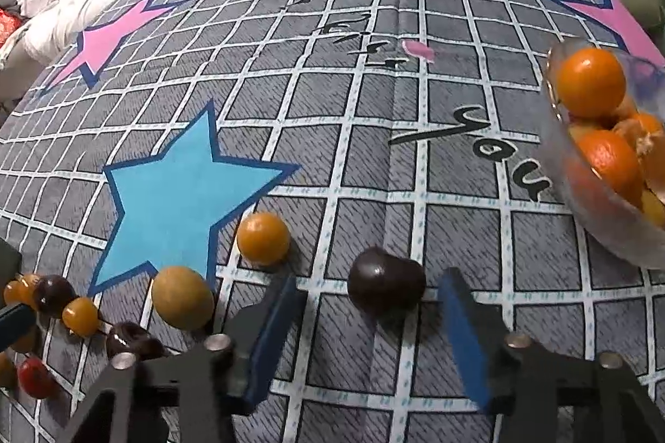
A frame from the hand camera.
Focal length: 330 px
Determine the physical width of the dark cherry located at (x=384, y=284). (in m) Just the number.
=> 0.026
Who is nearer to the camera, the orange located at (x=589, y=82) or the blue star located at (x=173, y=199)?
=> orange
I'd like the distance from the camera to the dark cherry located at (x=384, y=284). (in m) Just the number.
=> 0.108
